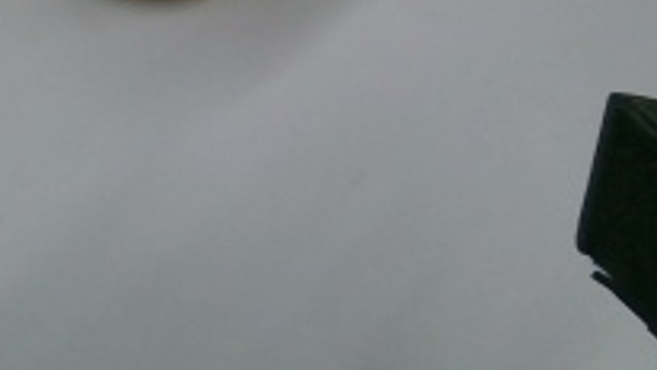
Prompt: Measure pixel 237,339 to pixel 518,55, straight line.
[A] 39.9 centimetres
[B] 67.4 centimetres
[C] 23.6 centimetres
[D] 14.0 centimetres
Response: [D]

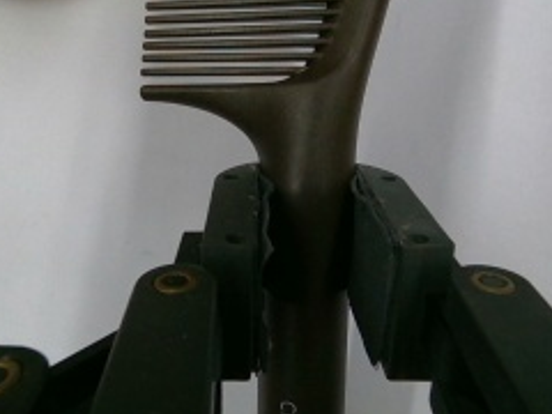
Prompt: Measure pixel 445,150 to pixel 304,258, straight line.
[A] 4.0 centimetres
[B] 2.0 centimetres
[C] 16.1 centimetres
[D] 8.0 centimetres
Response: [D]

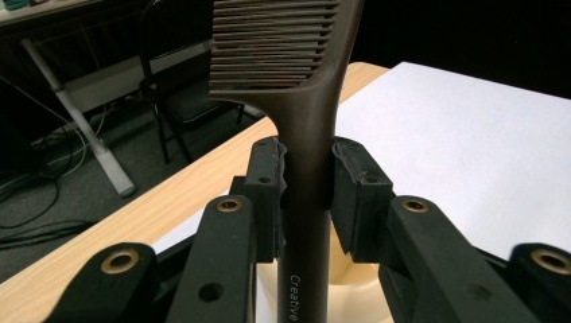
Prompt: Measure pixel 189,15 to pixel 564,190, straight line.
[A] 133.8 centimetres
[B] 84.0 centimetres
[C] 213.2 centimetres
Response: [B]

